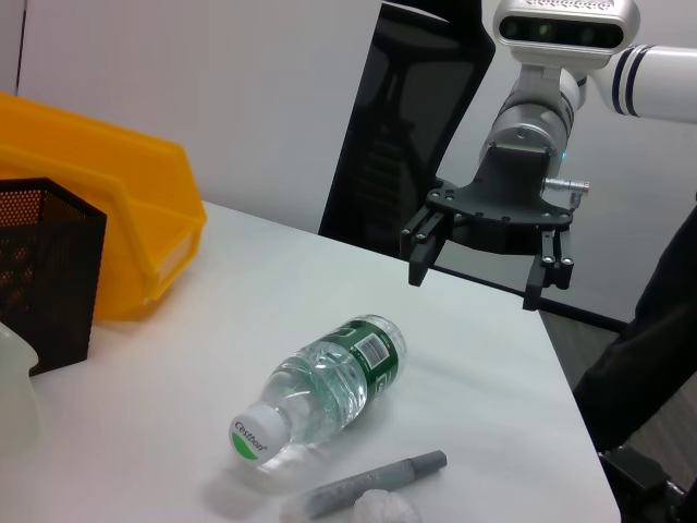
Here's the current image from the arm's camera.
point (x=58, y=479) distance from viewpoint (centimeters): 36.3
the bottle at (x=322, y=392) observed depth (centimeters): 43.3
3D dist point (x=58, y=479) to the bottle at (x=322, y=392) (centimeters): 16.1
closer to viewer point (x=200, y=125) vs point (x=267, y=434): point (x=267, y=434)
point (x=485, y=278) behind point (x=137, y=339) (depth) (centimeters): 216.9
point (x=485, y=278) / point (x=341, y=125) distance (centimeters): 194.7
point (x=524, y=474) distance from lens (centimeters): 48.4
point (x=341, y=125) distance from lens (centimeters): 83.3
